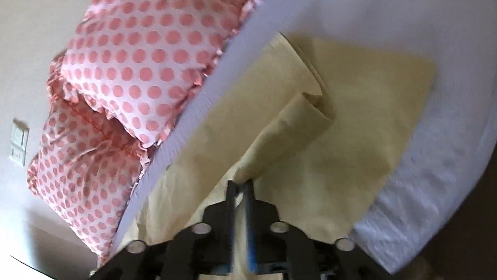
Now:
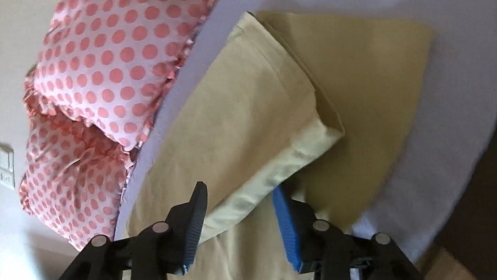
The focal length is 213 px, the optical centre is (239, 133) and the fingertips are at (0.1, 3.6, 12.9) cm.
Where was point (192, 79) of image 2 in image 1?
[219, 88]
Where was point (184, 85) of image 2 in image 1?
[210, 93]
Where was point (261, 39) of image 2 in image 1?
[290, 59]
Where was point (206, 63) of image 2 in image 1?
[236, 75]
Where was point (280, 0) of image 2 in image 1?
[309, 25]
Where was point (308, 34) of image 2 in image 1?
[329, 60]
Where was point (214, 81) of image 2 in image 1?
[243, 92]
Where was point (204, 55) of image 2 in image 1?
[234, 67]
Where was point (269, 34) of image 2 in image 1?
[297, 56]
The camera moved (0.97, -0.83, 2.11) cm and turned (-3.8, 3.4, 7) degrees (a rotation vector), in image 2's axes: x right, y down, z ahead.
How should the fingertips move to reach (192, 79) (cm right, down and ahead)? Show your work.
Match in image 1: (219, 88)
Lens distortion: small
Corrected for the turn = (219, 88) rotated by (3.8, -3.4, -7) degrees = (199, 76)
Disparity in x = 199 - 192 = 7 px, too small to triangulate
Estimated depth ~ 30.7 cm
Right of the camera ~ -7.1 cm
Down from the camera ~ -8.1 cm
From the fingertips = (right, down, depth) - fingertips = (-7.1, -8.1, 30.7) - (0.1, 3.6, 12.9) = (-7.2, -11.7, 17.8) cm
Between the fingers? no
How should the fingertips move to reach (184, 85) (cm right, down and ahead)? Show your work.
Match in image 1: (210, 93)
Lens distortion: small
Corrected for the turn = (210, 93) rotated by (3.8, -3.4, -7) degrees = (191, 82)
Disparity in x = 191 - 184 = 7 px, too small to triangulate
Estimated depth ~ 32.6 cm
Right of the camera ~ -8.8 cm
Down from the camera ~ -7.6 cm
From the fingertips = (right, down, depth) - fingertips = (-8.8, -7.6, 32.6) - (0.1, 3.6, 12.9) = (-8.9, -11.2, 19.7) cm
Between the fingers? no
